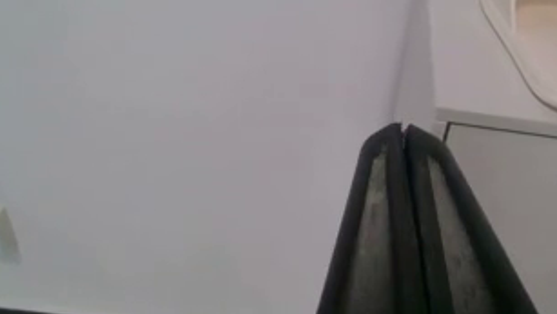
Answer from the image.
which is nearer, pixel (443, 8) or pixel (263, 198) Answer: pixel (443, 8)
Pixel (447, 31) is how far from pixel (263, 198)? Measure in m. Leave out the unit. Answer: 0.37
Depth to pixel (517, 249), please. Measure in m. Leave out the unit. Answer: 0.36
Tell me if pixel (149, 196) is farther away than pixel (447, 31). Return a boolean. Answer: True
